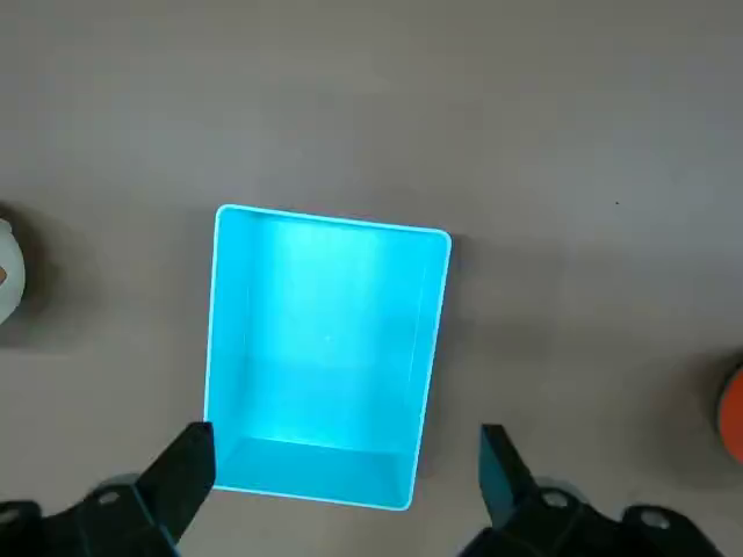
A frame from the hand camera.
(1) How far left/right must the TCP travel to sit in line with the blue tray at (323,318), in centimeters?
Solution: 6.2 cm to the left to line up with the blue tray at (323,318).
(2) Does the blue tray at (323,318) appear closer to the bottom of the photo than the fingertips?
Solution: No.
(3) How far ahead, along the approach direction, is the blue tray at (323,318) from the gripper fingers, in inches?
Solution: Still 16.3 in.
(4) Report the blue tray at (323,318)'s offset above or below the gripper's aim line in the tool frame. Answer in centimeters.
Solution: The up/down offset of the blue tray at (323,318) from the tool axis, in gripper coordinates, is 4.5 cm down.
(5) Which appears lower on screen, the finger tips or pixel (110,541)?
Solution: Pixel (110,541) is lower in the image.
